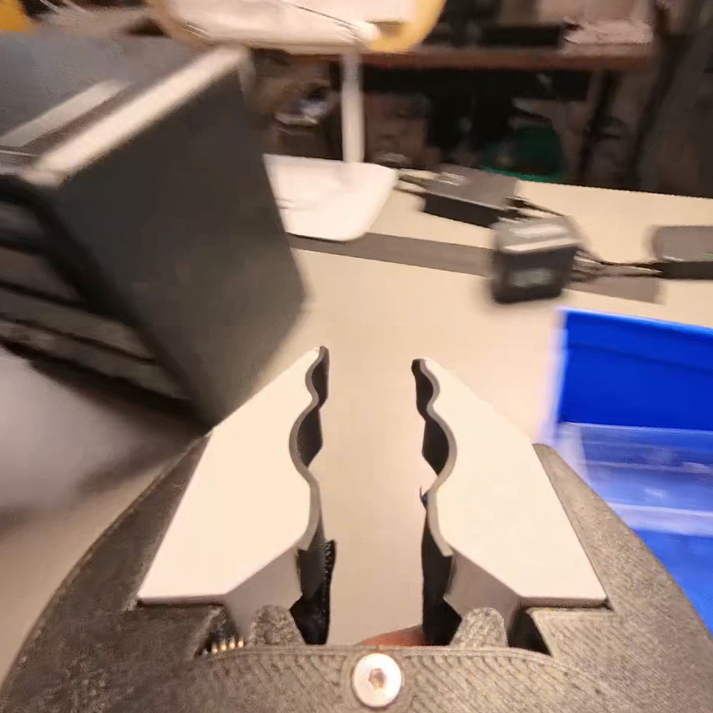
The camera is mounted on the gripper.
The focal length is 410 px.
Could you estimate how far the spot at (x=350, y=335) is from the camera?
401 mm
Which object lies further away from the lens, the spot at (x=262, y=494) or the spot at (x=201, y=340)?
the spot at (x=201, y=340)
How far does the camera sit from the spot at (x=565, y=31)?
1306 mm
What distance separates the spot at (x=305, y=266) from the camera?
477 mm
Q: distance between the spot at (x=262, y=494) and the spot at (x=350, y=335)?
326 mm
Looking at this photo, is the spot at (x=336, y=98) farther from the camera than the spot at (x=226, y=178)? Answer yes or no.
yes
